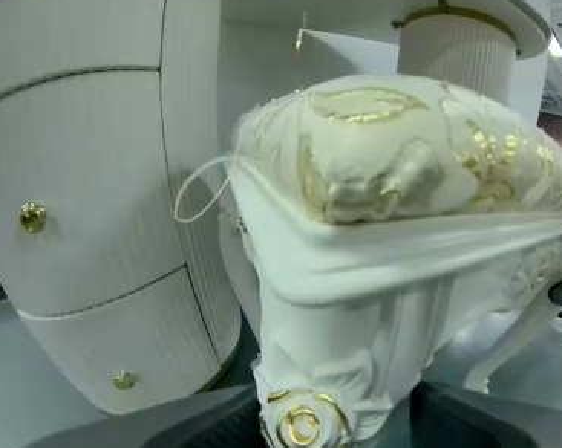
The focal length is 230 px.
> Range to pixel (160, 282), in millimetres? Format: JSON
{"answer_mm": 288}
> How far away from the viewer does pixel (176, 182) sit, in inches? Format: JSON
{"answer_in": 11.6}
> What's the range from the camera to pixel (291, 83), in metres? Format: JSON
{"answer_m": 0.695}
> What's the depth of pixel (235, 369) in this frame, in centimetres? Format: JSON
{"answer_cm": 41.1}
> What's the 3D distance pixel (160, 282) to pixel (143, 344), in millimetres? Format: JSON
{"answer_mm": 93}
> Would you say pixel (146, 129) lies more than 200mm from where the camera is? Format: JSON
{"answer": true}
